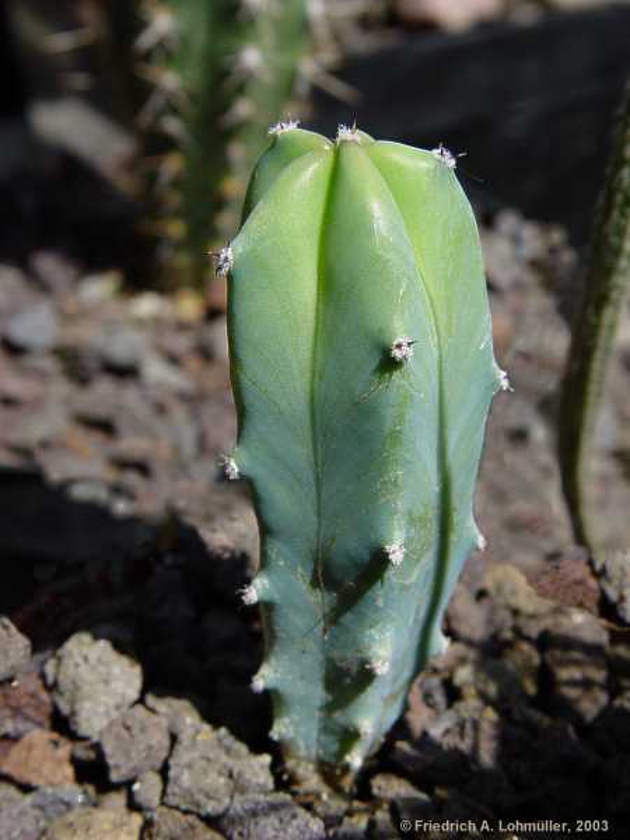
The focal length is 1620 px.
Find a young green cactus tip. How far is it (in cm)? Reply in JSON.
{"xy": [357, 420], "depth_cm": 22.9}
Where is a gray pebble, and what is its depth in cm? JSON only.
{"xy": [213, 770], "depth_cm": 27.3}
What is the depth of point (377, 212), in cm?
22.0
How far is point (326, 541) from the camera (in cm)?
24.2
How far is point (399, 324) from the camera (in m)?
0.222
